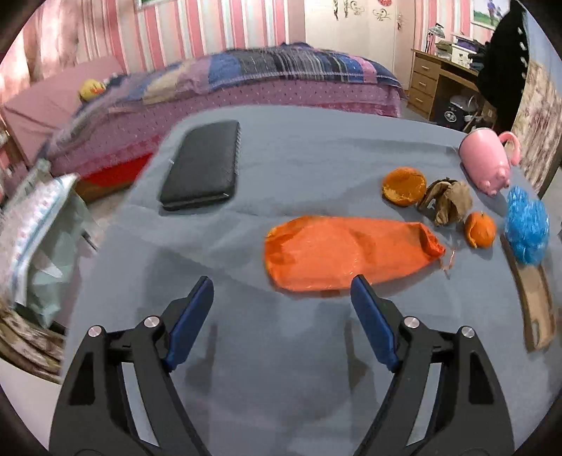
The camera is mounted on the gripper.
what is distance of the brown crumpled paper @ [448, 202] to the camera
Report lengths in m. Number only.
0.154

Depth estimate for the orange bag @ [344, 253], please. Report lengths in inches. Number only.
5.7

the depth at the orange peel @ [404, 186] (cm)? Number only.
17.9

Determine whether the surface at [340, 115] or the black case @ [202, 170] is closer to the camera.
black case @ [202, 170]

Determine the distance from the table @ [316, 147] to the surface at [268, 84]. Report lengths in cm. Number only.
79.2

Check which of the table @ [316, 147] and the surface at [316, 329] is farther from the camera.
table @ [316, 147]

